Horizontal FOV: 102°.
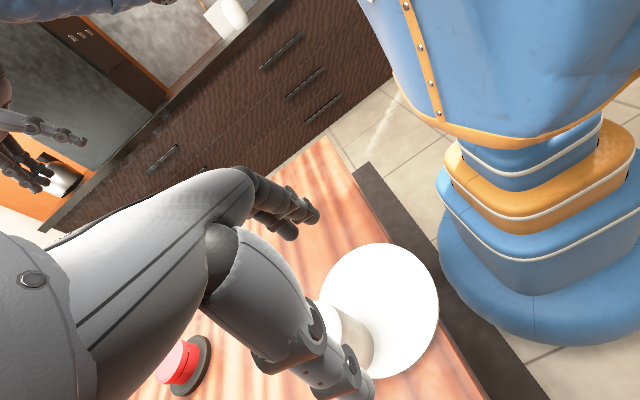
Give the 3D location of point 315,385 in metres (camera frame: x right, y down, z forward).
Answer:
(-0.002, 0.077, 0.109)

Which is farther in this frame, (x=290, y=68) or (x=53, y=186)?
(x=53, y=186)

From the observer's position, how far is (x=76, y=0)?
0.403 metres

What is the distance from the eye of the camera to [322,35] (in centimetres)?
177.2

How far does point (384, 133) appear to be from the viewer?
174.5 centimetres

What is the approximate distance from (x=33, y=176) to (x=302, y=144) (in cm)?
187.5

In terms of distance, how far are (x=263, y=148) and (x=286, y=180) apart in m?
1.581

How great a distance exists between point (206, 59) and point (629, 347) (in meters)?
2.503

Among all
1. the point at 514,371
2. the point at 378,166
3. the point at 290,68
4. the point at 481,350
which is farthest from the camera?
the point at 290,68

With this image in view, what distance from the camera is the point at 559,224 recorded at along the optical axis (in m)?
0.524

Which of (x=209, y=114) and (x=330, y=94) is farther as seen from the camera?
(x=330, y=94)

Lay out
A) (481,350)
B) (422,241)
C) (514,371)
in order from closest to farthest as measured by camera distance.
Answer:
(514,371)
(481,350)
(422,241)

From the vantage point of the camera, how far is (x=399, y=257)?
14.81 inches

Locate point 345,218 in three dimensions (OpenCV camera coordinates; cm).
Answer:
(4.8, 3.5, 49.5)

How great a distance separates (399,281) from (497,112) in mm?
239

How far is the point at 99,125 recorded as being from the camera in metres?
1.889

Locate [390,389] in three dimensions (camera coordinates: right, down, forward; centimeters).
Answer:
(8.2, 22.0, 30.5)

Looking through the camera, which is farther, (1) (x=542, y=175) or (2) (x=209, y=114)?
(2) (x=209, y=114)

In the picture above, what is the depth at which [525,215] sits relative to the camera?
1.638ft

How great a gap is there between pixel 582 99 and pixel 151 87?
2.631 m

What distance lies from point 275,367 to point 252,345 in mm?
16

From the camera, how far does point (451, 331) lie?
0.925m

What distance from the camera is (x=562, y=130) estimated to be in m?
0.282
